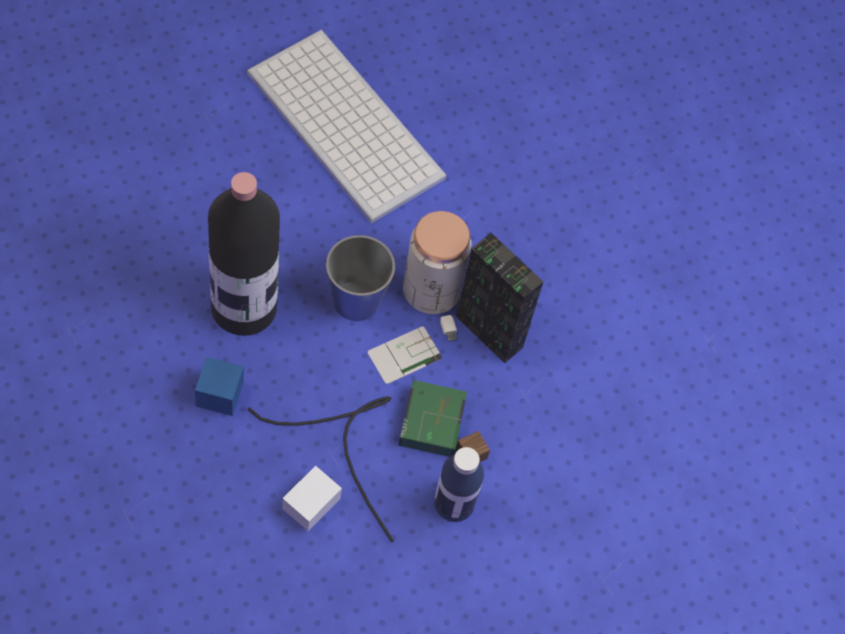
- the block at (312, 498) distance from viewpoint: 7 feet
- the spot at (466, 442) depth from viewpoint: 7 feet
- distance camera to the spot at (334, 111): 8 feet
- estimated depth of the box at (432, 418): 7 feet
